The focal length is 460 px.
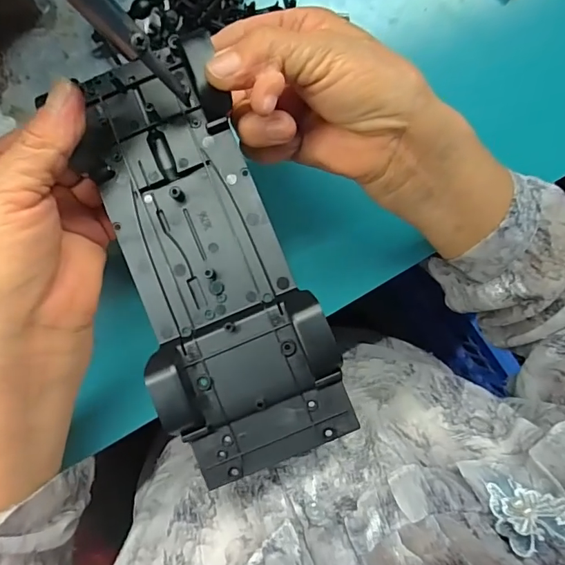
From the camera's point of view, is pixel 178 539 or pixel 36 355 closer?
pixel 36 355

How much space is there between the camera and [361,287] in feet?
1.073

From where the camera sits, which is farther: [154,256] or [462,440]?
[462,440]

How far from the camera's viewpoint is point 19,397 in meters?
0.210

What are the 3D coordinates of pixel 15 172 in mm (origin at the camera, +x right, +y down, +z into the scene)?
(-106, -44, 182)

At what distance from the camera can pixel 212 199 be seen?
214 millimetres

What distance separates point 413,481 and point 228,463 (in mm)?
93

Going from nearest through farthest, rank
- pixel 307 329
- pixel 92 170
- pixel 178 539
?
pixel 307 329, pixel 92 170, pixel 178 539

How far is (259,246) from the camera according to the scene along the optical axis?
0.212m

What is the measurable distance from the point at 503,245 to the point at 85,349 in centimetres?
23.4

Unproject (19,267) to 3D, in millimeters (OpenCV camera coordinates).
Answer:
(-104, -6, 182)

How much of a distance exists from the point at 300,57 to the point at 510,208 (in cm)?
14.4

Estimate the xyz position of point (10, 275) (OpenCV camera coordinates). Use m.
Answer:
(-0.107, -0.003, 0.181)

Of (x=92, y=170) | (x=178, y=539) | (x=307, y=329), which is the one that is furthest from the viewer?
(x=178, y=539)

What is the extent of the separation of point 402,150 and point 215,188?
3.59 inches

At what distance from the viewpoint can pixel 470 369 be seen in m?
0.852

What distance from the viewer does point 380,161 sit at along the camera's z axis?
225 millimetres

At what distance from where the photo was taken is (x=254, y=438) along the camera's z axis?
0.203 meters

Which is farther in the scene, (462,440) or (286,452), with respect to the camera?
(462,440)

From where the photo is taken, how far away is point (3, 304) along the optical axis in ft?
0.604

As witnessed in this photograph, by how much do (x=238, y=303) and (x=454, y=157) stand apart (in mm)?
130

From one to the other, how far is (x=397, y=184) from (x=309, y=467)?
0.164 meters

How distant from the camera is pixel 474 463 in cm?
23.4
